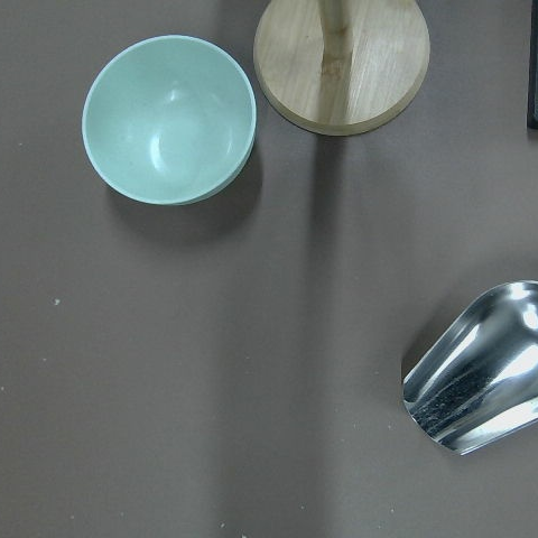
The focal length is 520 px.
the pale green bowl at x=170, y=119 width estimate = 13.4 centimetres
camera depth of the pale green bowl at x=170, y=119 = 44.2 centimetres
